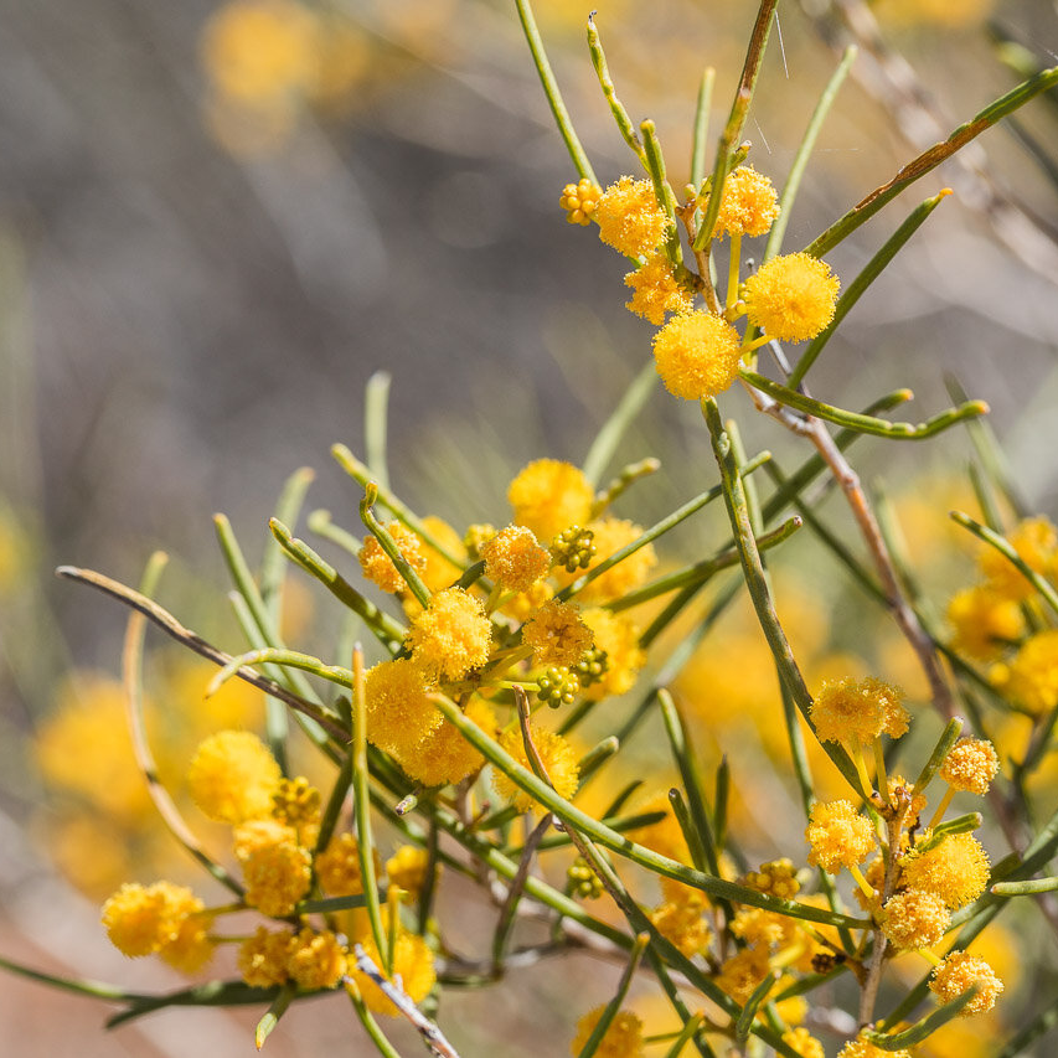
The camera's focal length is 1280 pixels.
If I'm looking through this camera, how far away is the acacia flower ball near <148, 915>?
Roughly 0.102 m.
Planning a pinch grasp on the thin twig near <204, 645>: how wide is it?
Roughly 0.001 m.
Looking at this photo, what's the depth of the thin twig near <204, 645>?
Roughly 0.091 m.
